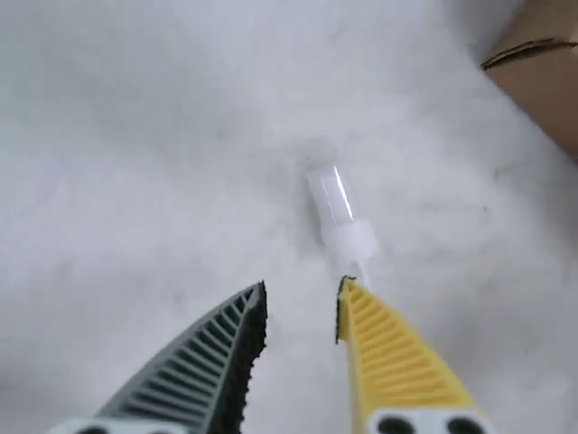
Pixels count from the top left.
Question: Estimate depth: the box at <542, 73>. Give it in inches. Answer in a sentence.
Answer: The distance between the lens and the box at <542, 73> is 6.2 in.

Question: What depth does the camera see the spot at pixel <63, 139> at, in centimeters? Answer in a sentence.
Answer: Relative to the camera, the spot at pixel <63, 139> sits at a depth of 16.8 cm.

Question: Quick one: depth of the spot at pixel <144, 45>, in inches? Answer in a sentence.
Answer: In camera coordinates, the spot at pixel <144, 45> has a depth of 6.5 in.

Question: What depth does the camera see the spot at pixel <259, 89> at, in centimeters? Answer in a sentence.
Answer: The range from the camera to the spot at pixel <259, 89> is 17.5 cm.

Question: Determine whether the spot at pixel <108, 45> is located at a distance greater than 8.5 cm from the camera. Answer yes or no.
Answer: Yes.

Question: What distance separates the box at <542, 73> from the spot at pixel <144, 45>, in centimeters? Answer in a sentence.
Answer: A string stretched from the box at <542, 73> to the spot at pixel <144, 45> would measure 15.7 cm.

